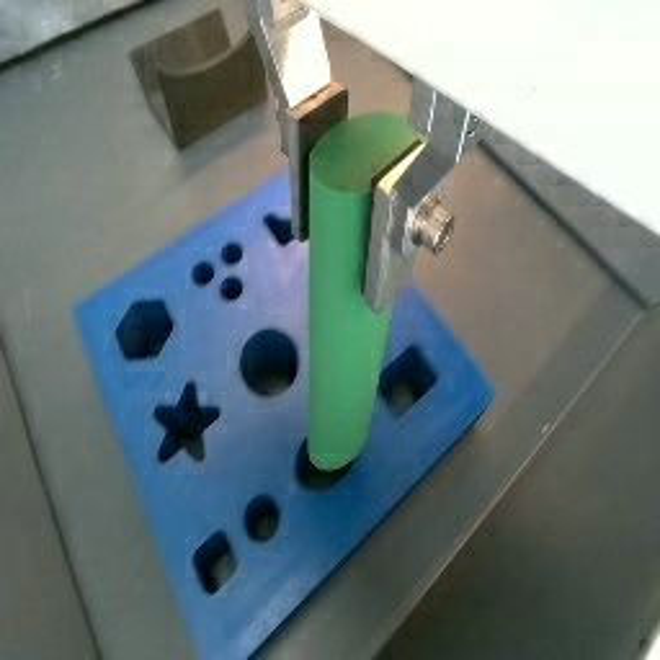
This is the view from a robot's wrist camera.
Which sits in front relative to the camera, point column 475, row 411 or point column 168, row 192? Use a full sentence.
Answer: From the camera's viewpoint, the closer of point column 475, row 411 and point column 168, row 192 is point column 475, row 411.
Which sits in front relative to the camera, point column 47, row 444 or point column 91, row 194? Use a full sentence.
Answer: From the camera's viewpoint, the closer of point column 47, row 444 and point column 91, row 194 is point column 47, row 444.
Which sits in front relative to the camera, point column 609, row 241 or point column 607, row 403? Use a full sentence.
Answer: From the camera's viewpoint, the closer of point column 609, row 241 and point column 607, row 403 is point column 607, row 403.
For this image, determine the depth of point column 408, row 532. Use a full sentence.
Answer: The picture puts point column 408, row 532 at a depth of 0.30 meters.
